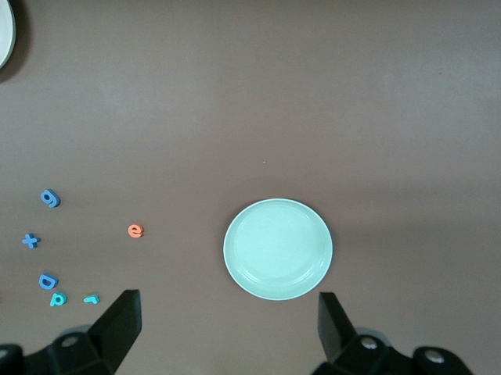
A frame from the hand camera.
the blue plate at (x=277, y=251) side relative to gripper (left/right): Right.
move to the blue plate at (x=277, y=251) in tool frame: 6.2 cm to the right, then 10.7 cm down, then 39.8 cm forward.
